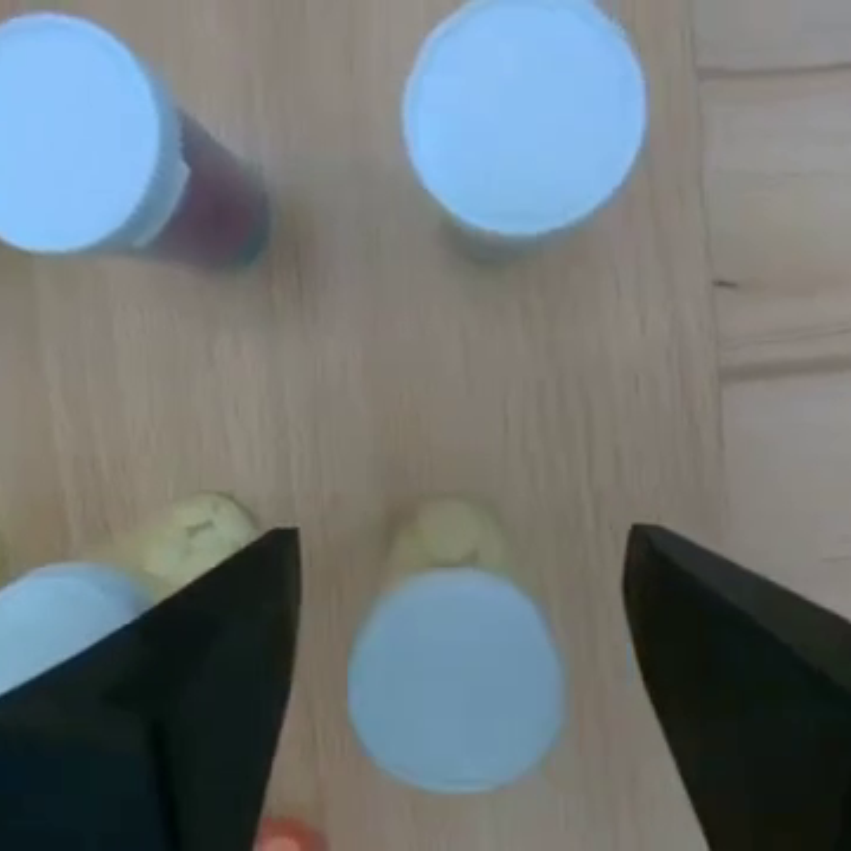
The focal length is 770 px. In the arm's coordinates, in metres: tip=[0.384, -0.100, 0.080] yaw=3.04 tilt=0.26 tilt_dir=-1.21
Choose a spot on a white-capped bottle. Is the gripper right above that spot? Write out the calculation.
White-capped bottle: at (445, 674)
Where the gripper would land: (466, 560)
Error right in the picture ≈ -0.001 m
Error up in the picture ≈ -0.007 m
Picture right, in the arm's axes = (cos(yaw), sin(yaw)) = (cos(3.04), sin(3.04)) = (-0.995, 0.101)
Picture up, in the arm's axes = (-sin(yaw), cos(yaw)) = (-0.101, -0.995)
Move = error right × picture right + error up × picture up = -0.001 × (-0.995, 0.101) + (-0.007) × (-0.101, -0.995) = (0.002, 0.007) m
Goal = tip + move = (0.384, -0.100) + (0.002, 0.007) = (0.386, -0.093) m
Distance to move = √(0.002² + 0.007²) = 0.007 m
Lined up (within 0.02 m)? 0.007 < 0.02, so yes
